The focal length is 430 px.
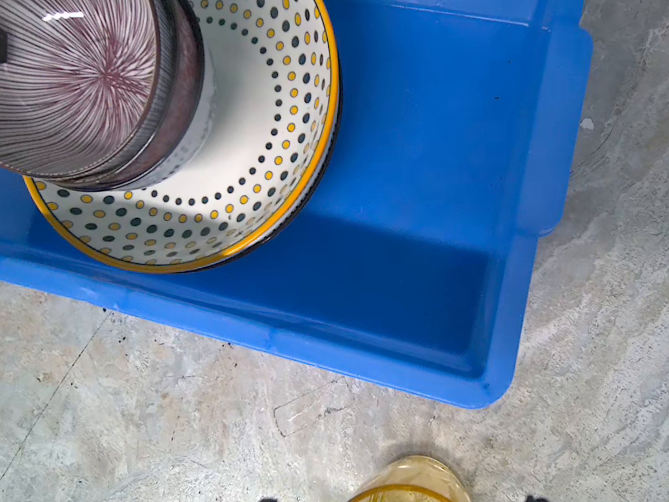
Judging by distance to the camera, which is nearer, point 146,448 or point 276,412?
point 276,412

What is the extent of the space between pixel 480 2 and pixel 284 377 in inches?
10.45

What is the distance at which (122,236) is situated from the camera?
0.29 meters

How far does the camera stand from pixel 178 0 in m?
0.23

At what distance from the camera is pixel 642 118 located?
26.2 cm

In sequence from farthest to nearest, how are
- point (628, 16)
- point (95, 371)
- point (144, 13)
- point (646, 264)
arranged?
point (95, 371) > point (628, 16) > point (646, 264) > point (144, 13)

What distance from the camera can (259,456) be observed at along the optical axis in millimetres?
294

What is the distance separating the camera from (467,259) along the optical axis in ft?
0.89

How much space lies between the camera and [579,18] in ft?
0.62

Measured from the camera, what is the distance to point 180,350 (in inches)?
12.64

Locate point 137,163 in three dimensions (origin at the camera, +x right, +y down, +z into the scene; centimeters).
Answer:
(-9.4, -3.9, 23.3)

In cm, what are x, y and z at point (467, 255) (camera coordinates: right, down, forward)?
(8.7, 0.3, 27.3)

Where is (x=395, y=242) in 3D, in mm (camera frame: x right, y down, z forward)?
(43, -4, 286)

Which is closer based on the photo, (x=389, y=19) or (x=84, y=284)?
(x=84, y=284)

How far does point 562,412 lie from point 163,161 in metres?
0.26

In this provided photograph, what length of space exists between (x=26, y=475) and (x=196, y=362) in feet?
0.47

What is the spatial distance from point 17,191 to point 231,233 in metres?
0.18

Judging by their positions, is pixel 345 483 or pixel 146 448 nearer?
pixel 345 483

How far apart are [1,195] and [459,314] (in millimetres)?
320

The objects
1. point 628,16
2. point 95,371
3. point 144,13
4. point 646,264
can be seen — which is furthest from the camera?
point 95,371

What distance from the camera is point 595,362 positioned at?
24.7cm

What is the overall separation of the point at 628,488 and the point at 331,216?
24.3 cm

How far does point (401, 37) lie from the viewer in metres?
0.31
